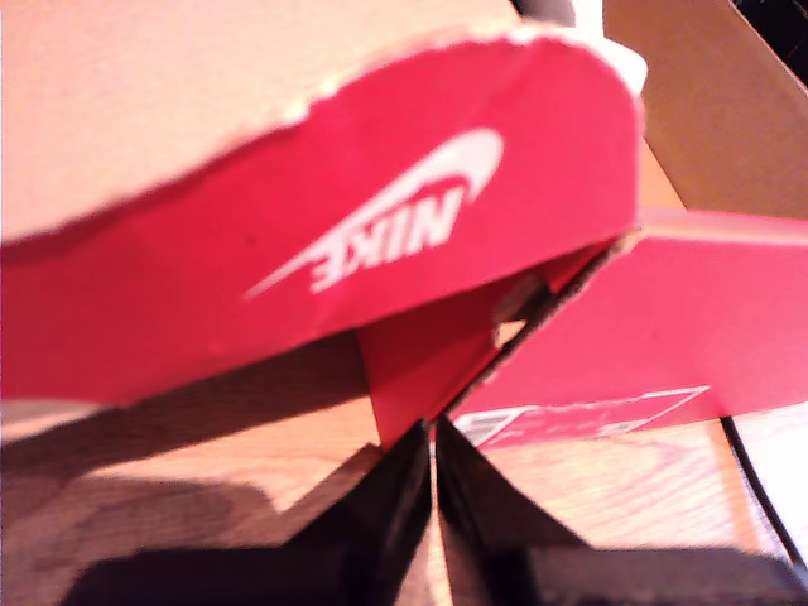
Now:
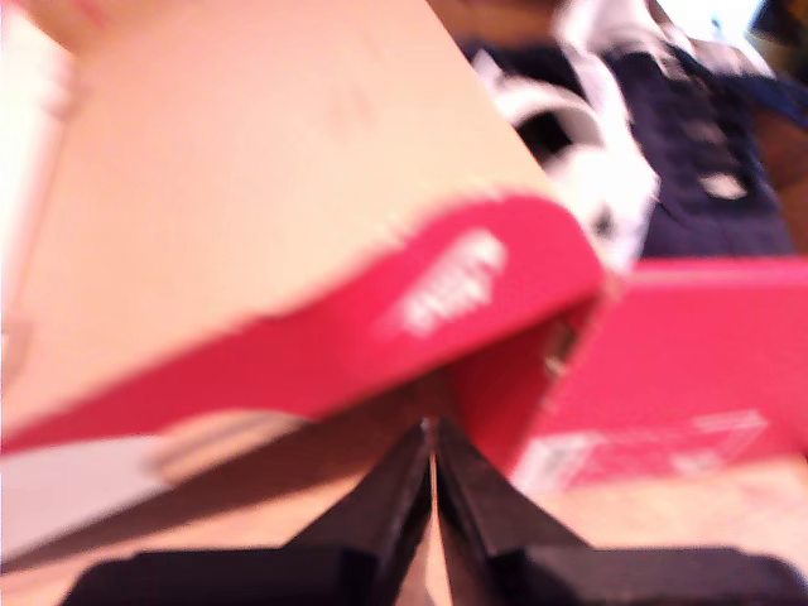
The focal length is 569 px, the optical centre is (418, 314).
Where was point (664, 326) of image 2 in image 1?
[668, 292]
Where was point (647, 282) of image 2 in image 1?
[677, 232]
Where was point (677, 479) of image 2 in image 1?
[594, 440]
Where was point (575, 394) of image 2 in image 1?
[527, 366]
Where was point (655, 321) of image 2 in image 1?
[661, 285]
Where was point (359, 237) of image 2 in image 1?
[236, 106]
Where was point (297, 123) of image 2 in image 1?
out of view
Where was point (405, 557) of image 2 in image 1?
on the gripper
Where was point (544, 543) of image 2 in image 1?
on the gripper
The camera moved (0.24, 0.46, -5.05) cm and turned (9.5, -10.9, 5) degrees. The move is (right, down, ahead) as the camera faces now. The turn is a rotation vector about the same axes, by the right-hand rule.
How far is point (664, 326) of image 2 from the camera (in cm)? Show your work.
In image 1: (668, 292)
Lens distortion: small
With the camera's turn undone = (668, 292) rotated by (-9.5, 10.9, -5) degrees = (813, 360)
Shift in x = 813 − 664 = 149 px
Pixels from centre = 813 − 418 = 395 px
Depth = (focal length × move right − pixels from centre × move ahead) / shift = (569 × 0.24 − 395 × (-5.05)) / 149 = (136.56 − (-1994.75)) / 149 = 2131.31 / 149 = 14.3 cm
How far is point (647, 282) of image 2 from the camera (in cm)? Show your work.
In image 1: (677, 232)
Lens distortion: small
With the camera's turn undone = (677, 232) rotated by (-9.5, 10.9, -5) degrees = (812, 294)
Shift in x = 812 − 647 = 165 px
Pixels from centre = 812 − 418 = 394 px
Depth = (focal length × move right − pixels from centre × move ahead) / shift = (569 × 0.24 − 394 × (-5.05)) / 165 = (136.56 − (-1989.7)) / 165 = 2126.26 / 165 = 12.9 cm
